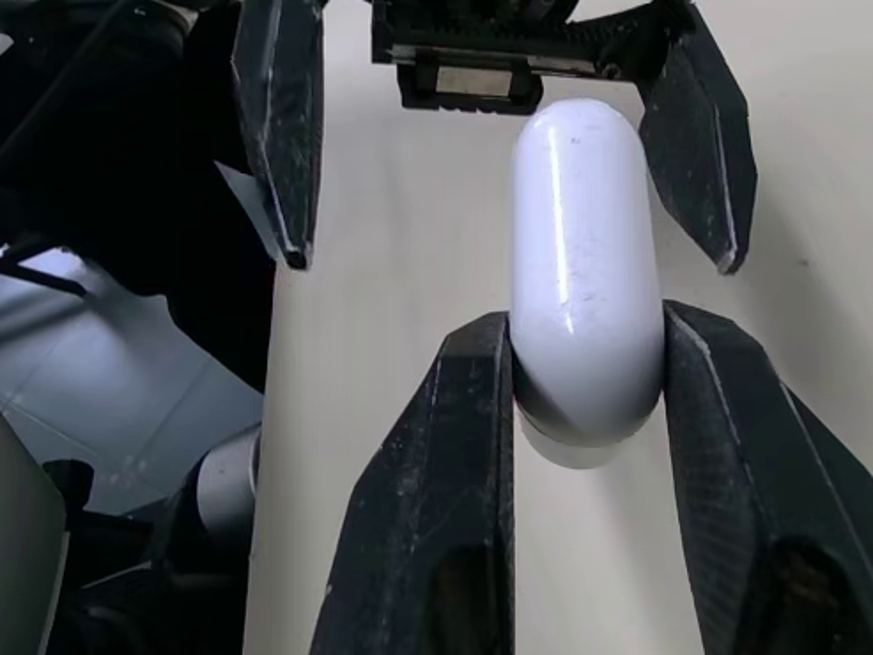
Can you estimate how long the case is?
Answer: 54 millimetres.
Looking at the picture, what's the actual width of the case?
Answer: 20 millimetres.
